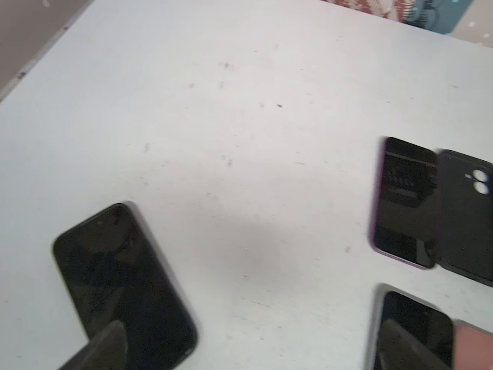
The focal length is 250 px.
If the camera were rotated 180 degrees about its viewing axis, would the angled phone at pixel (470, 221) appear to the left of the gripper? yes
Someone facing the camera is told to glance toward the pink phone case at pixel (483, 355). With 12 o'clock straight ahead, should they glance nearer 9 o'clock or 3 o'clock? 9 o'clock
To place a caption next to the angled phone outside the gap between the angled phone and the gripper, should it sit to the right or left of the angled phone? right
